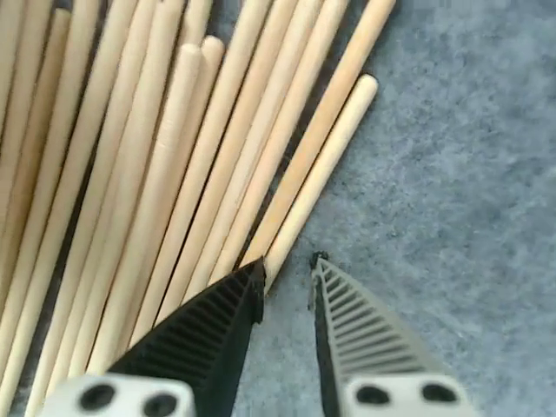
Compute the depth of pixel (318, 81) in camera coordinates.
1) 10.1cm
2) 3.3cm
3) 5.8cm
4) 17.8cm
1) 10.1cm
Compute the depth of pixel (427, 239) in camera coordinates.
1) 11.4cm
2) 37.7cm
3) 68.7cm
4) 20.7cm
1) 11.4cm
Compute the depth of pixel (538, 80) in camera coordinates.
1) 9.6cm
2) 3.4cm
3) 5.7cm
1) 9.6cm
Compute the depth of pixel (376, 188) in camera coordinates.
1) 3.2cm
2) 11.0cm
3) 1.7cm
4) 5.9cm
2) 11.0cm
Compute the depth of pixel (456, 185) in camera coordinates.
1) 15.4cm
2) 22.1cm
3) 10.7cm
3) 10.7cm
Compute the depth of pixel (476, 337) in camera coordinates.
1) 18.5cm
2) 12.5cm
2) 12.5cm
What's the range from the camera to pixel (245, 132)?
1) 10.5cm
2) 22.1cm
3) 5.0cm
1) 10.5cm
